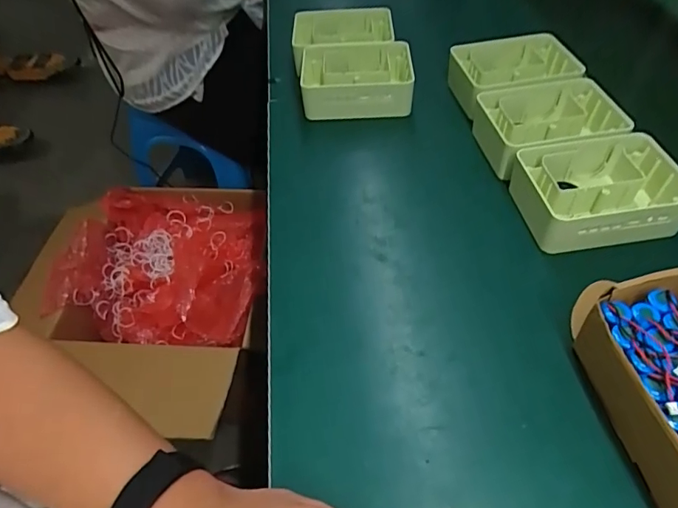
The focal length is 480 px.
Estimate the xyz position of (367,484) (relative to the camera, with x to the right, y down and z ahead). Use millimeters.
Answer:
(20, 163, 341)

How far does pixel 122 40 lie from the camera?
1.004 meters

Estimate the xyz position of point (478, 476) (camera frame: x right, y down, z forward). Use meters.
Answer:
(0.098, 0.157, 0.340)

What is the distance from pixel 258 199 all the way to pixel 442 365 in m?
0.781

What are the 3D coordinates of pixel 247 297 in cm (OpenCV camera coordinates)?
(-17.1, 8.2, 89.7)

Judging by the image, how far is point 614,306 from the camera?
341mm

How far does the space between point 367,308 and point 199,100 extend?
2.544 ft

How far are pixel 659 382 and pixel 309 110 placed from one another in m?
0.471

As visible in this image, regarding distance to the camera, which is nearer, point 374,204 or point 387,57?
point 374,204

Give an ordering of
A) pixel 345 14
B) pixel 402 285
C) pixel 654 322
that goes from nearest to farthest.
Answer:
1. pixel 654 322
2. pixel 402 285
3. pixel 345 14

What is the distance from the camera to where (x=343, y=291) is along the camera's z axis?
44.8cm

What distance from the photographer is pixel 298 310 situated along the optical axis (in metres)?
0.440

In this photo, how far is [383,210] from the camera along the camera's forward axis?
0.530 metres

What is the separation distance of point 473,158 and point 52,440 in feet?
1.637

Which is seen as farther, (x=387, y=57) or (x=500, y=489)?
(x=387, y=57)

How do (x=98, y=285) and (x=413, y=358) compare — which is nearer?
(x=413, y=358)

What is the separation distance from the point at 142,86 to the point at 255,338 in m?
0.567

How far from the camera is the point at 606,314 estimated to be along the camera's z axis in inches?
13.34

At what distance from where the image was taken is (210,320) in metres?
0.950

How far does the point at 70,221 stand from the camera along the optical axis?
1.017 m

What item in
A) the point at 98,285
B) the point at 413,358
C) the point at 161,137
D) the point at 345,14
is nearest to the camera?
the point at 413,358

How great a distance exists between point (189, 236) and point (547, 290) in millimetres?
816

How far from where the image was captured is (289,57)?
0.671 m
